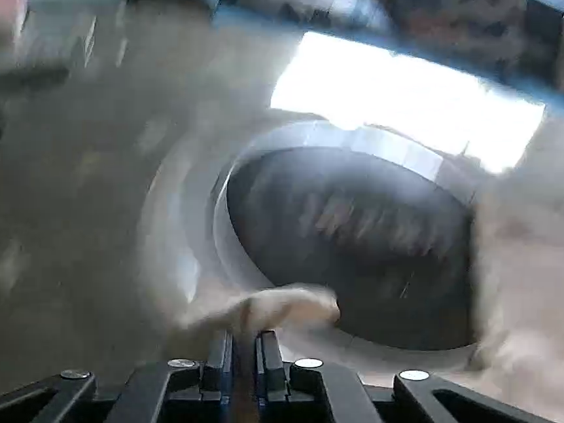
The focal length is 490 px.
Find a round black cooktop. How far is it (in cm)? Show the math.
Location: (351, 222)
Edges: (226, 194), (470, 285)
Apparent size = √((470 − 226)² + (285 − 194)²) = 260 px
True size ≈ 17.9 cm
Depth = focal length × true size / apparent size = 490 × 17.9 / 260 = 33.7 cm
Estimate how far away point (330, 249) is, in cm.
30.6
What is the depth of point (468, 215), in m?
0.364
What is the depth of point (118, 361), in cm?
22.2
